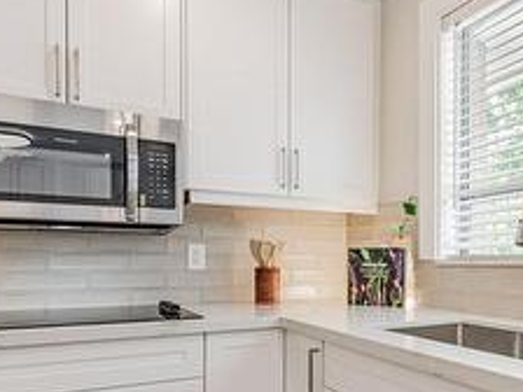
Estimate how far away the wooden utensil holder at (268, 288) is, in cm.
232.4
